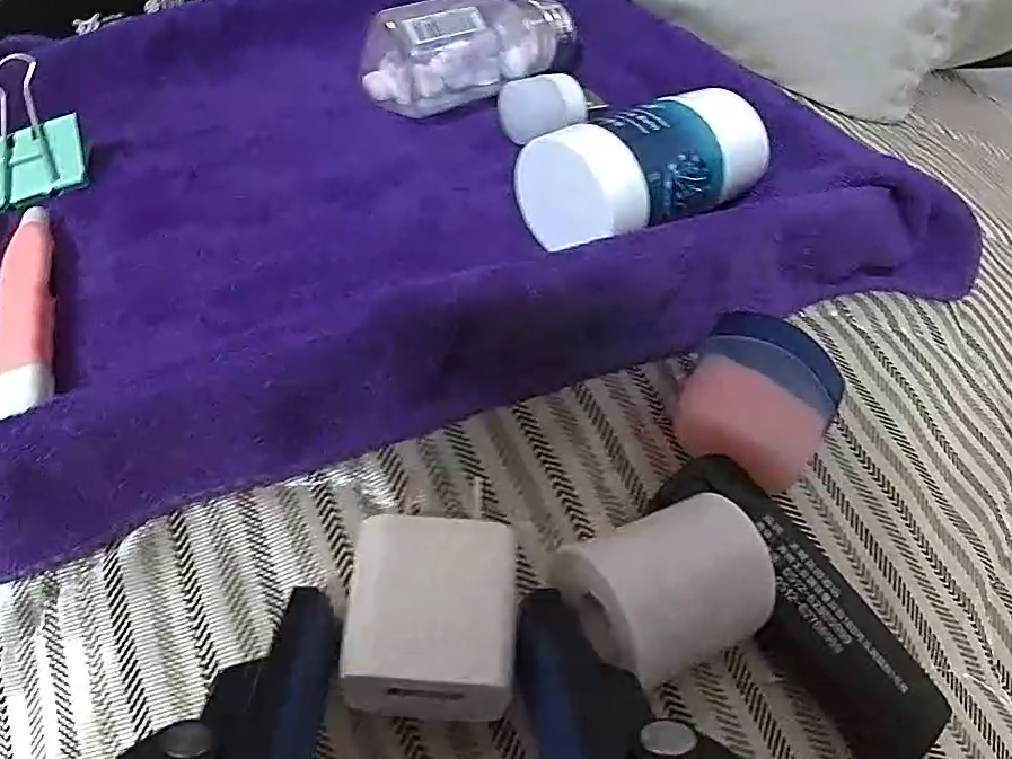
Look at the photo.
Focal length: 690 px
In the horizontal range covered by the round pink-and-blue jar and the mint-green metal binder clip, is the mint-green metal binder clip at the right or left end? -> Left
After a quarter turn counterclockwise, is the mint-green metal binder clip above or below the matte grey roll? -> Below
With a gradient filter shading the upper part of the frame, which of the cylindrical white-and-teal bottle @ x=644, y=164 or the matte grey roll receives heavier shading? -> The cylindrical white-and-teal bottle
